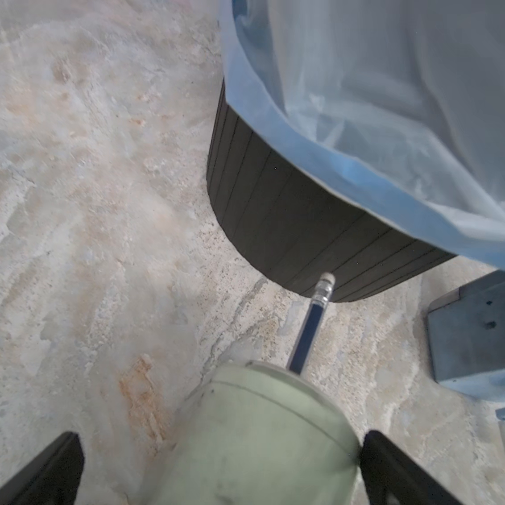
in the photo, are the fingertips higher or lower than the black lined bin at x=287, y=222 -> Lower.
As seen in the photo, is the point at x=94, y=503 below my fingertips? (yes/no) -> Yes.
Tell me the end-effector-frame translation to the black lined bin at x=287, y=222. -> Right: 1.4 inches, up: 1.4 inches, forward: 3.8 inches.
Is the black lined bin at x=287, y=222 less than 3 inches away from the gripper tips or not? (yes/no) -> No.
